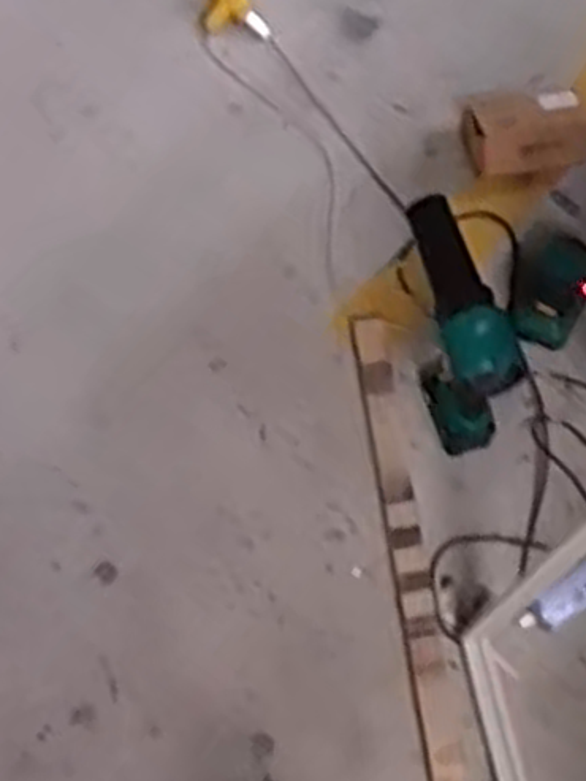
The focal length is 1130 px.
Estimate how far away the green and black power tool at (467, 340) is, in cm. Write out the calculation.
Opposite edges: (415, 201), (487, 445)
True size parallel to the image plane ≈ 35.8 cm
Size in pixels = √((487 - 415)² + (445 - 201)²) = 254 px
Distance from the camera = focal length · true size / size in pixels = 1130 · 35.8 / 254 = 159.3 cm
